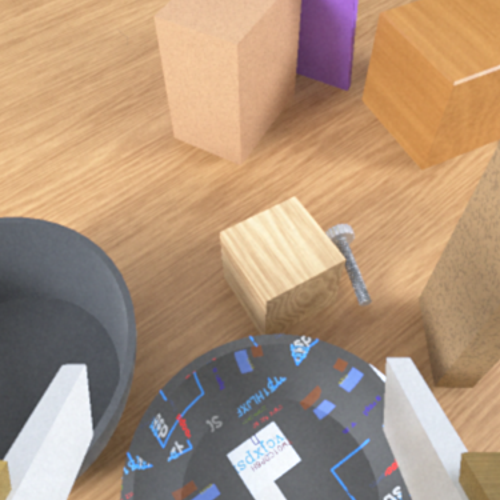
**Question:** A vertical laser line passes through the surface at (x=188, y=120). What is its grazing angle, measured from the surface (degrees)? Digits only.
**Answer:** 0

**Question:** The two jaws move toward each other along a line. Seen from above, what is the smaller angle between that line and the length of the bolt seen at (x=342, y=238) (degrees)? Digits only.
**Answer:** 78

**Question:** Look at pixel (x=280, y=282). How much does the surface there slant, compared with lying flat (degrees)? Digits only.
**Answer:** 0

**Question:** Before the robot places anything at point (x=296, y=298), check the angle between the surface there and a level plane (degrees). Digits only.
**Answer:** 90

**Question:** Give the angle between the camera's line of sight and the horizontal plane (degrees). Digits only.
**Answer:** 58

